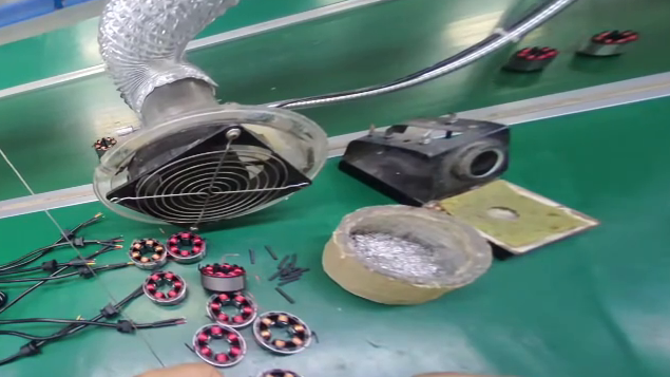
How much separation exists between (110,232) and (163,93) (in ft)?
0.637

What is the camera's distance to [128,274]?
276 millimetres

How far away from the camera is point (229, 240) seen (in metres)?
0.331

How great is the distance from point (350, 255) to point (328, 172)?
0.526ft

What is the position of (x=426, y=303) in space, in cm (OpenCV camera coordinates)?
(6.1, 11.3, 32.9)

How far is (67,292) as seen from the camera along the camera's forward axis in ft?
0.806

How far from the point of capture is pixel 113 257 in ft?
0.931

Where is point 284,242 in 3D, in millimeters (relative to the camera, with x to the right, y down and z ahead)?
(-35, 65, 348)

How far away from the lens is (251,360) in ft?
0.848

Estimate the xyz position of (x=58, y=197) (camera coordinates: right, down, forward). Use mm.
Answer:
(-295, 6, 329)

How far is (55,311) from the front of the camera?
0.228 m

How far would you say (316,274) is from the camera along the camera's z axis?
0.328m

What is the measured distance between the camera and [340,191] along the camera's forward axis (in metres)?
0.412

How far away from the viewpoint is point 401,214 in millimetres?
332
